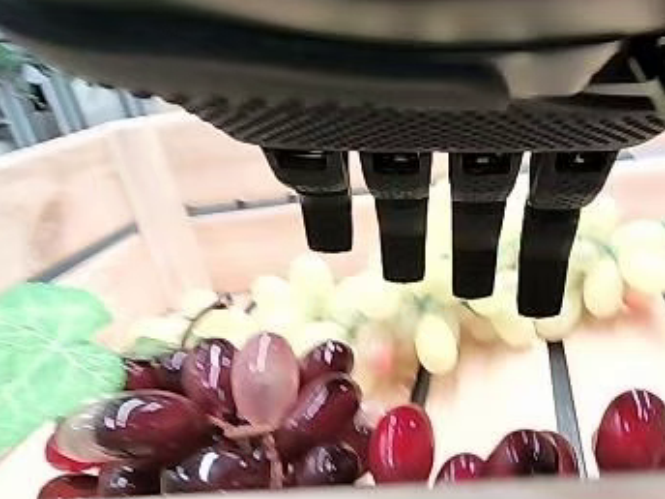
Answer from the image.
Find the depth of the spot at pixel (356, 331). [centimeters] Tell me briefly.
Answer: The spot at pixel (356, 331) sits about 29.3cm away.
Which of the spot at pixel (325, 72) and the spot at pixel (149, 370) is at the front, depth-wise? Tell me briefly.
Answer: Pretty sure it's the spot at pixel (325, 72).
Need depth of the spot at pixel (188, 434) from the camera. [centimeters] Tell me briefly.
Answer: Maybe 18.6cm.
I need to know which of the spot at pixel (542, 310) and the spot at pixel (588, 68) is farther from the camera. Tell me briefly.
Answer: The spot at pixel (542, 310) is further.
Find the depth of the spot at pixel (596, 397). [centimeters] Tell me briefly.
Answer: Depth: 23.2cm.
